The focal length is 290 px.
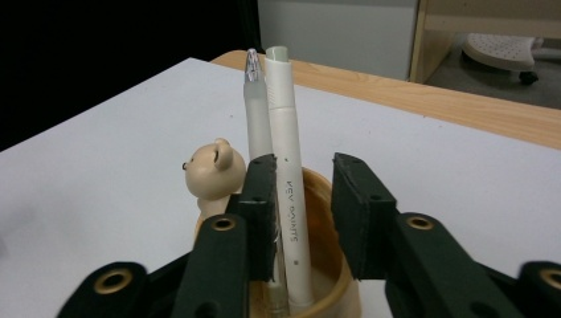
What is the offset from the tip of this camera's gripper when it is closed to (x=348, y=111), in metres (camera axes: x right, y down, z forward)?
(0.065, -0.057, 0.196)

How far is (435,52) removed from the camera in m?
1.430

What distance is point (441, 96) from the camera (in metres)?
0.340

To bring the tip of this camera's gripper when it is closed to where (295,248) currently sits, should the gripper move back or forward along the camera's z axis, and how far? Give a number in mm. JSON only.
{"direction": "back", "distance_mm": 23}

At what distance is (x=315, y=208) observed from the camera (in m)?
0.144

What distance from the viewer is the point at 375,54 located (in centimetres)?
136.6

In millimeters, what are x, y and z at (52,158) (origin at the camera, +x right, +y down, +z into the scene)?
(-268, 0, 336)

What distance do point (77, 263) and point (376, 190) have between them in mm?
238

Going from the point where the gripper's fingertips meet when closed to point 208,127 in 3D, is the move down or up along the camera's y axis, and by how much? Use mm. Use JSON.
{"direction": "up", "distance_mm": 42}

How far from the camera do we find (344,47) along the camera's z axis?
1.430 metres

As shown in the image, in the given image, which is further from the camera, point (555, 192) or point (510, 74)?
point (510, 74)

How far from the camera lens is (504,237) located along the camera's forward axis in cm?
17.8

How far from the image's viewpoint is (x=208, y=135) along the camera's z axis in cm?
31.8

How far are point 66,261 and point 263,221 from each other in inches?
8.92

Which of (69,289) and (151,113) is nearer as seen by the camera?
(69,289)

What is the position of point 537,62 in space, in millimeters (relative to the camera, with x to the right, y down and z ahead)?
(1304, -484, 1446)

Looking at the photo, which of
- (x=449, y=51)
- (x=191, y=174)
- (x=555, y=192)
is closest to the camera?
(x=191, y=174)

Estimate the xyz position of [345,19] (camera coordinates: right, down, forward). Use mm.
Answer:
(310, -655, 1346)

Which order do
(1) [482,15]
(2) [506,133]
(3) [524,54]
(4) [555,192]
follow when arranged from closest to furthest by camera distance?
(4) [555,192]
(2) [506,133]
(1) [482,15]
(3) [524,54]

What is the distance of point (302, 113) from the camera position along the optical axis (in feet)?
1.053

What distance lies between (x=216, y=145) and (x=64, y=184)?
0.861 ft

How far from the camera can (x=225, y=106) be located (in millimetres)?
361

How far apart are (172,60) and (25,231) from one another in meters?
0.893

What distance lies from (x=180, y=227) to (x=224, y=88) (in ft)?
0.761

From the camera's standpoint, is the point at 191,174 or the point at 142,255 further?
the point at 142,255

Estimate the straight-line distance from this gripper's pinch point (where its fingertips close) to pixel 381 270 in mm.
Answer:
47

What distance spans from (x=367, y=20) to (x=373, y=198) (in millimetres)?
1424
